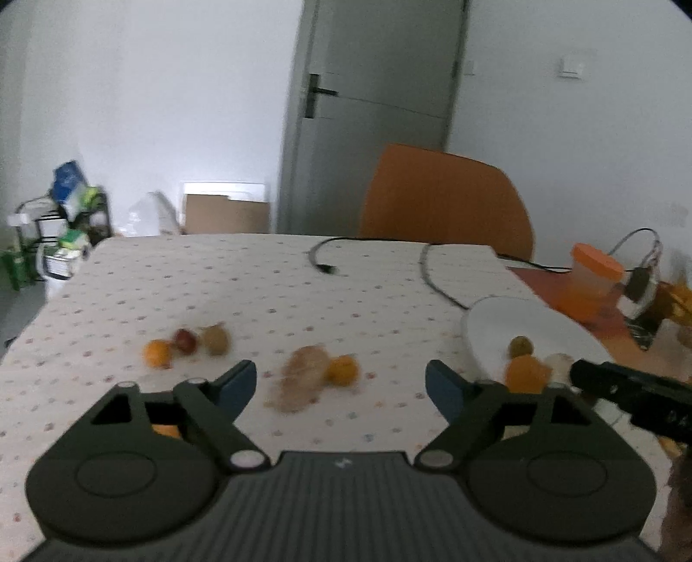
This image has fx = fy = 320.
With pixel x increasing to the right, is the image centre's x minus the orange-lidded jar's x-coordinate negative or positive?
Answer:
negative
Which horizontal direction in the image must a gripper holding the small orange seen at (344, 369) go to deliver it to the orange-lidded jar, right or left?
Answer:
right
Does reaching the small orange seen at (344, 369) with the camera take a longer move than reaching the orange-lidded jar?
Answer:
no
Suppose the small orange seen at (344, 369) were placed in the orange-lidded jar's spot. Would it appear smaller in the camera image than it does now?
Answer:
yes
